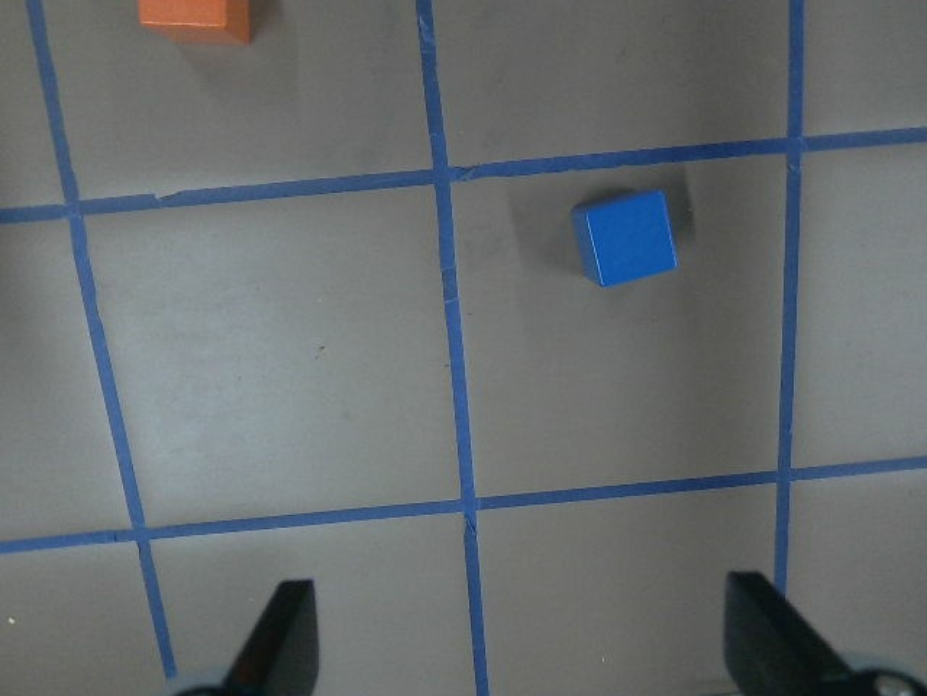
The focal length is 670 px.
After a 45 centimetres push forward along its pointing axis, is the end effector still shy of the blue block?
no

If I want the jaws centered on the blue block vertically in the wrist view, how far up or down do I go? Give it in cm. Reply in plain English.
Nudge it 9.9 centimetres up.

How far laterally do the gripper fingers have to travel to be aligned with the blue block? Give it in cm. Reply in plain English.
Maybe 8.3 centimetres to the right.

